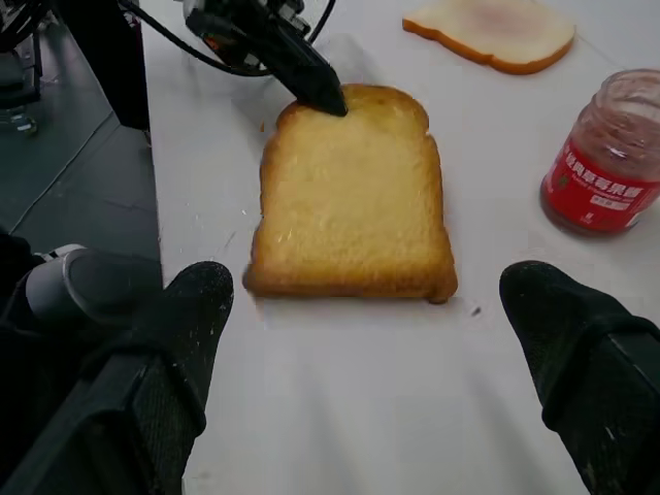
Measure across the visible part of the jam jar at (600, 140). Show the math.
True size ≈ 8.4 cm
Endpoints: (600, 88), (600, 234)
Size in pixels = 234 − 88 = 146 px
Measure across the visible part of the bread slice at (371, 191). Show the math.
True size ≈ 11.1 cm
Endpoints: (262, 188), (441, 194)
Size in pixels = √((441 − 262)² + (194 − 188)²) = 179 px
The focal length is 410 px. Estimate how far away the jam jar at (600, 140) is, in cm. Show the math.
Depth = focal length × true size ÷ size in pixels = 410 × 8.4 ÷ 146 = 23.6 cm
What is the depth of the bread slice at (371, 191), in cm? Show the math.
Depth = focal length × true size ÷ size in pixels = 410 × 11.1 ÷ 179 = 25.4 cm
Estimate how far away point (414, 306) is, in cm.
22.8
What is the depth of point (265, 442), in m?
0.192
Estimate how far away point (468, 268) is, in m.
0.240
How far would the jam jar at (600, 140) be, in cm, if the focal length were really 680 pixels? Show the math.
Depth = focal length × true size ÷ size in pixels = 680 × 8.4 ÷ 146 = 39.1 cm
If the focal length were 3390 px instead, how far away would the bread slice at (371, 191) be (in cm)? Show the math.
Depth = focal length × true size ÷ size in pixels = 3390 × 11.1 ÷ 179 = 210.2 cm
